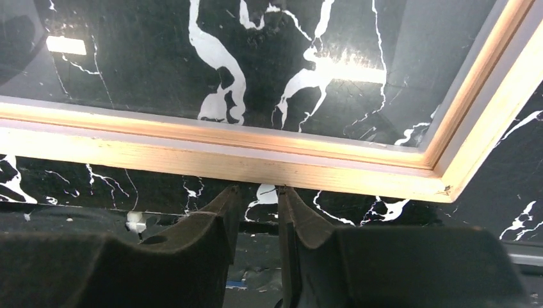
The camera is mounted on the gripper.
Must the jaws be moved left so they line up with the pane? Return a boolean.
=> false
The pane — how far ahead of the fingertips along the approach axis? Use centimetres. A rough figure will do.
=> About 3 cm.
